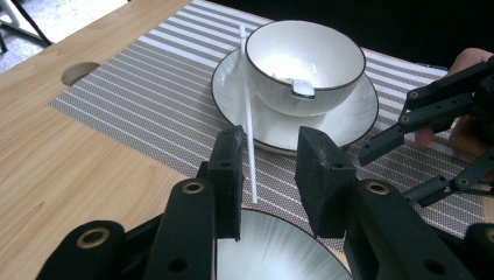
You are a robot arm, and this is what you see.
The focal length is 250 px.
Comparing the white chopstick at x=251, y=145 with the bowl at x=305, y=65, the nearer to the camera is the white chopstick.
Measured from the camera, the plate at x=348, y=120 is 27.5 centimetres away.
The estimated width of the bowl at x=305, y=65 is 11.0 centimetres.
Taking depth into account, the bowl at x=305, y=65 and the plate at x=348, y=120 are 7.7 centimetres apart.
